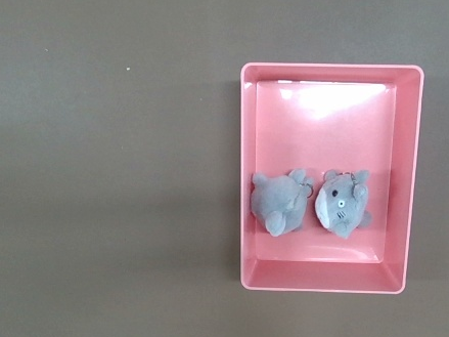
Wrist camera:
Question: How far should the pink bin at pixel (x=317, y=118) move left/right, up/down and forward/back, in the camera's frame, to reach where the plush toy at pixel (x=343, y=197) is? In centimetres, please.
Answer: 3.3 centimetres right, 12.5 centimetres down, 4.9 centimetres back

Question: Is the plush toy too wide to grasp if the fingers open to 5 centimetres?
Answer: yes

